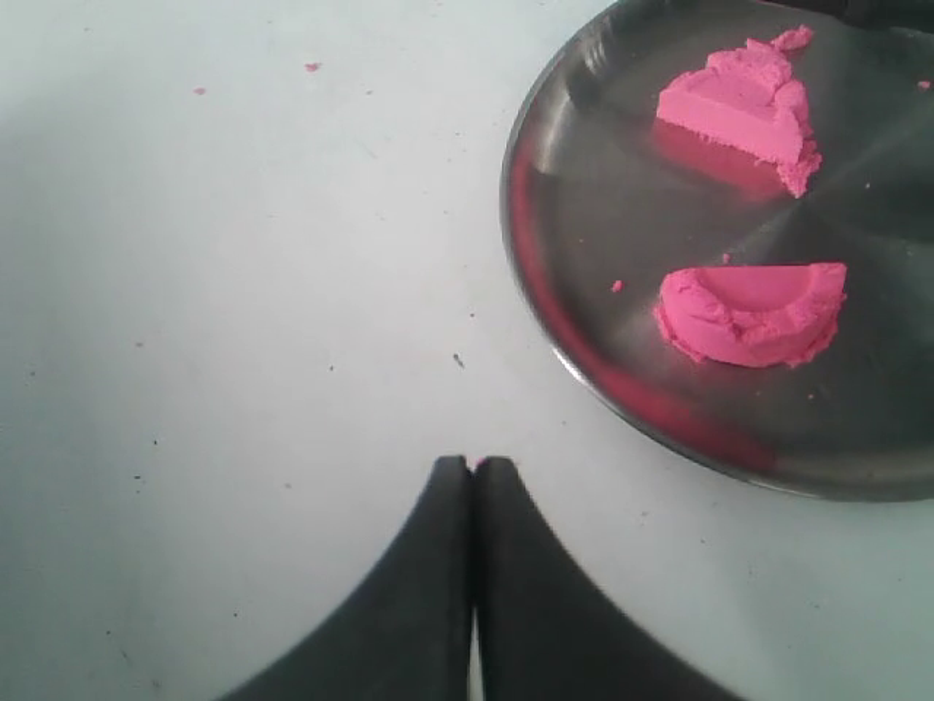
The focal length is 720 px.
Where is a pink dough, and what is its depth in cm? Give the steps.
Position in the image: (745, 314)
Edges: (749, 266), (753, 366)
Apparent size = sqrt((753 - 749)^2 + (366 - 266)^2) = 100 px
Actual size: about 3.9 cm
Depth = focal length * actual size / apparent size = 720 * 3.9 / 100 = 28.1 cm
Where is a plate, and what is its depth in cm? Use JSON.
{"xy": [615, 197], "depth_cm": 32.7}
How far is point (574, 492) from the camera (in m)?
0.276
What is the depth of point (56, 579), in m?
0.291
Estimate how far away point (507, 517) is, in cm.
9.4
